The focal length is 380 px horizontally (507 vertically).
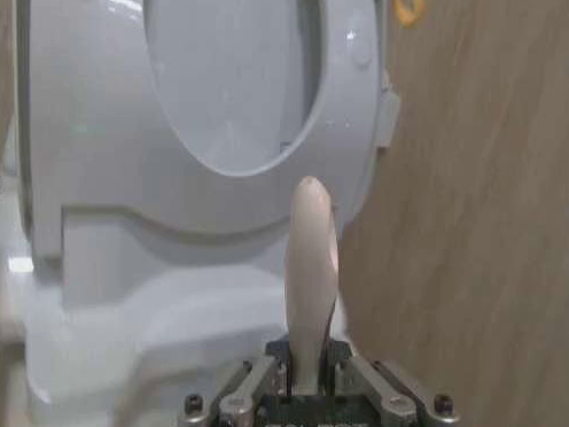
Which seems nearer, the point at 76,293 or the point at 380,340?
the point at 76,293

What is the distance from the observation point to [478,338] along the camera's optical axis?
0.65 m

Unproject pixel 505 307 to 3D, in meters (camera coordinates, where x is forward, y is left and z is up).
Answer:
(0.607, -0.369, -0.118)

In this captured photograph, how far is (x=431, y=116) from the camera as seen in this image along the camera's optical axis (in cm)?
72.3

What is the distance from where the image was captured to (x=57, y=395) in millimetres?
340

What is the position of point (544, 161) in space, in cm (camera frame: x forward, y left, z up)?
(55.4, -39.3, 5.9)

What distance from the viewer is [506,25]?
1.960ft

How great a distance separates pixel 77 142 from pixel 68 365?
0.16m

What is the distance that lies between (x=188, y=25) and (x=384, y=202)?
560 millimetres

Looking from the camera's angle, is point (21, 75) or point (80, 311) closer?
point (21, 75)

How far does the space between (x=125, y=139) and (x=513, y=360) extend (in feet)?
2.08

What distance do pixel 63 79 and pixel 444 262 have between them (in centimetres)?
63.8

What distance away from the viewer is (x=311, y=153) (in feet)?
1.42

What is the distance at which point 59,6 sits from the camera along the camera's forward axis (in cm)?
28.0

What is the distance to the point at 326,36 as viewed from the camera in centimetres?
41.3

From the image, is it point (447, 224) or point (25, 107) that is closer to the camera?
point (25, 107)

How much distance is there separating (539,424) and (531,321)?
0.410ft

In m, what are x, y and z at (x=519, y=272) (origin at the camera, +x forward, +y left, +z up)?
(0.588, -0.379, -0.072)

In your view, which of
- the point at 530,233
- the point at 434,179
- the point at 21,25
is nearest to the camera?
the point at 21,25

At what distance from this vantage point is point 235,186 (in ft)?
1.34

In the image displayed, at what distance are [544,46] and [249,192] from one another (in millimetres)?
479

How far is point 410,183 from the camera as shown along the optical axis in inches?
29.76

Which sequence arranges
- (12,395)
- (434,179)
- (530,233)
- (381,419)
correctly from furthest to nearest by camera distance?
(434,179) > (530,233) > (12,395) > (381,419)
